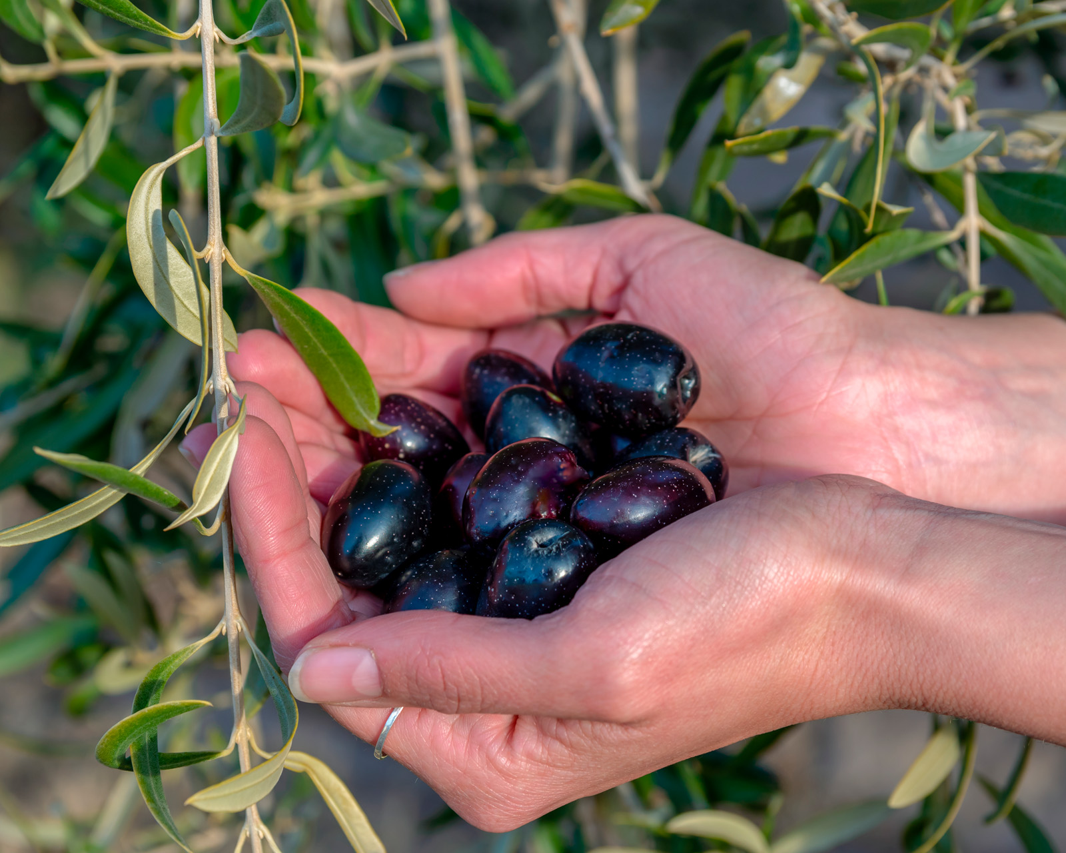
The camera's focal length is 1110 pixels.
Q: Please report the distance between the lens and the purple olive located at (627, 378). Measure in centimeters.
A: 21.5 cm
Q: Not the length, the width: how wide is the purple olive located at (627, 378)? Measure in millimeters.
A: 21 mm
